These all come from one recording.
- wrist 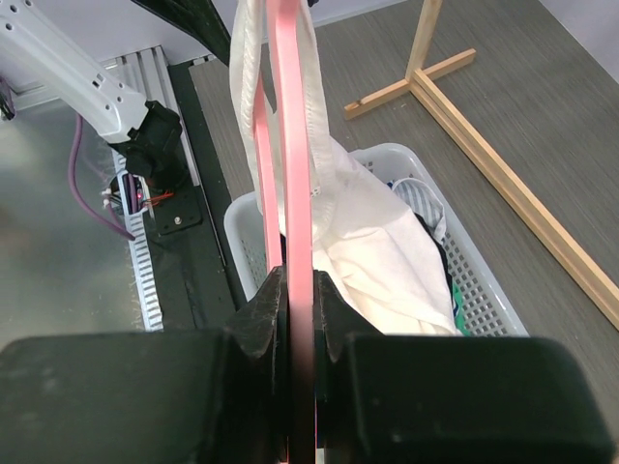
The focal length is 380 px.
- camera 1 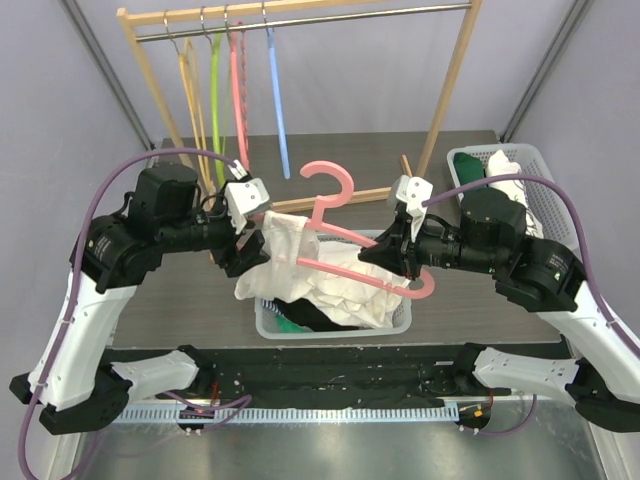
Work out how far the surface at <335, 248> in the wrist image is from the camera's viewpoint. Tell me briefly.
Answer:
About 32.8 centimeters from the camera.
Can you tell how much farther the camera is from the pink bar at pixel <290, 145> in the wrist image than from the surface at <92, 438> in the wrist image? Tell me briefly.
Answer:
Something like 8.3 centimeters.
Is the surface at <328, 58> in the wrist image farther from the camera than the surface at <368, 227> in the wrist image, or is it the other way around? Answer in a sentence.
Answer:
The surface at <328, 58> in the wrist image is deeper.
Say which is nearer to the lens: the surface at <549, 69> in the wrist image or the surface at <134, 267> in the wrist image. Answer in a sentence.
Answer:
The surface at <134, 267> in the wrist image is nearer.
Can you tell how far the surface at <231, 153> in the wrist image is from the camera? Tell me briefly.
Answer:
63.9 centimeters, roughly.
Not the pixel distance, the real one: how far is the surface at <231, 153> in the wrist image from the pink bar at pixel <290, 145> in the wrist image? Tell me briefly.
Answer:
approx 55.4 centimeters
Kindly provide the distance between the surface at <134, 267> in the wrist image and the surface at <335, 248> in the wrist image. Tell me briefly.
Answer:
Around 37.0 centimeters.
